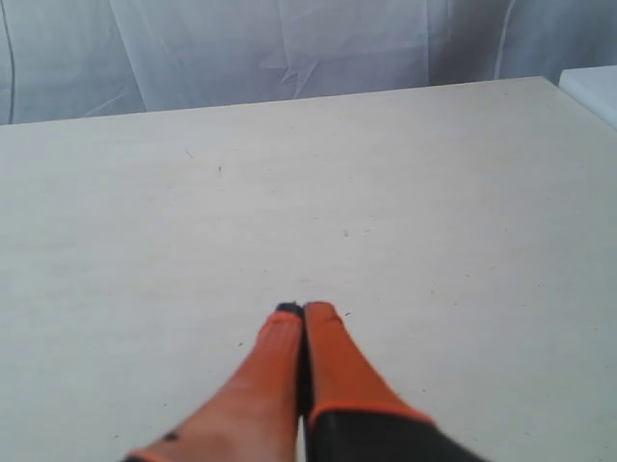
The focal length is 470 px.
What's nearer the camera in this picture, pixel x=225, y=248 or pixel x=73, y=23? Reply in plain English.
The closer one is pixel x=225, y=248.
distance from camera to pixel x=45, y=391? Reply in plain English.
The camera is 30.8 cm from pixel x=45, y=391.
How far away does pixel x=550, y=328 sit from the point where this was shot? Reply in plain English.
It's about 31.7 cm away.
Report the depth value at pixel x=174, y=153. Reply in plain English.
Approximately 56.2 cm.
